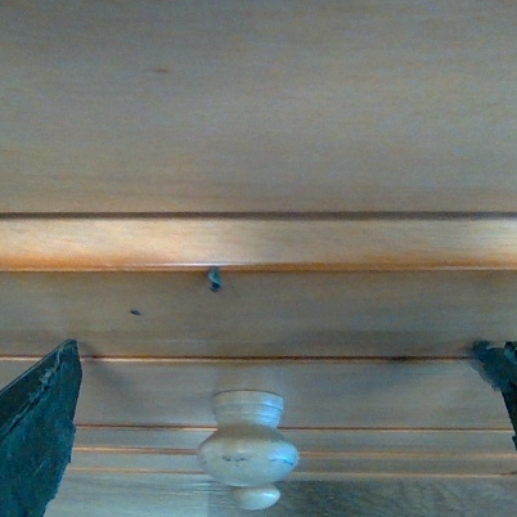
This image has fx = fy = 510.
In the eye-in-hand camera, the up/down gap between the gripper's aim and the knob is 2.6 centimeters down.
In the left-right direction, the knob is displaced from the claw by 0.6 centimeters left.
